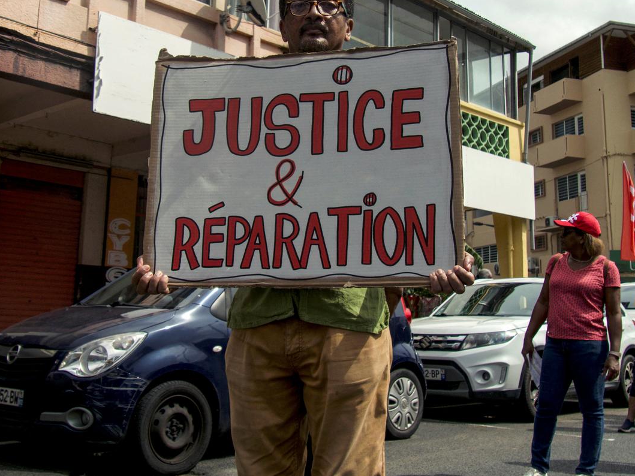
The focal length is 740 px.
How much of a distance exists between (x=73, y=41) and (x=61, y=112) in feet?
5.20

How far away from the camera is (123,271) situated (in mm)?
12441

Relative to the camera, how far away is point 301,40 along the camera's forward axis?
8.24ft

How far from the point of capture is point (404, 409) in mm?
6809

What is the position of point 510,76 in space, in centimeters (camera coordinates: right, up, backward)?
(459, 384, -1727)

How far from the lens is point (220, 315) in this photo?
19.0 ft

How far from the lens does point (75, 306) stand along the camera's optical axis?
6.26 meters

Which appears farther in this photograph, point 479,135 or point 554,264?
point 479,135

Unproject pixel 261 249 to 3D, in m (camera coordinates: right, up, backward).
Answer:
(-0.18, -0.04, -2.38)

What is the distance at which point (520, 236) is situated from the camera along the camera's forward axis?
16.9 metres

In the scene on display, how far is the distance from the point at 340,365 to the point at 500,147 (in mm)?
14971

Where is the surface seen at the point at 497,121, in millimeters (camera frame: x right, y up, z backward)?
(4032, 2601, -16320)

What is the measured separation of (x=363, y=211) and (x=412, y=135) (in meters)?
0.29

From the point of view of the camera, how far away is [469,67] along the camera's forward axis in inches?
628

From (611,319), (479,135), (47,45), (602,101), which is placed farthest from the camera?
(602,101)

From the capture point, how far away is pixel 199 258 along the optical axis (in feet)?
7.93

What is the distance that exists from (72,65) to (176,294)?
5176 mm

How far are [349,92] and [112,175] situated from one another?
10.9 m

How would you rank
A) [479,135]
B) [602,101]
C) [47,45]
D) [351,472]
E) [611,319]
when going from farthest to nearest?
[602,101] > [479,135] > [47,45] > [611,319] > [351,472]

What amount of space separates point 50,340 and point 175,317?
0.87m

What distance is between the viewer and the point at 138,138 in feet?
40.1

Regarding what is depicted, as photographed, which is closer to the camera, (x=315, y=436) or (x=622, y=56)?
(x=315, y=436)

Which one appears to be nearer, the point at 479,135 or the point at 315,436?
the point at 315,436
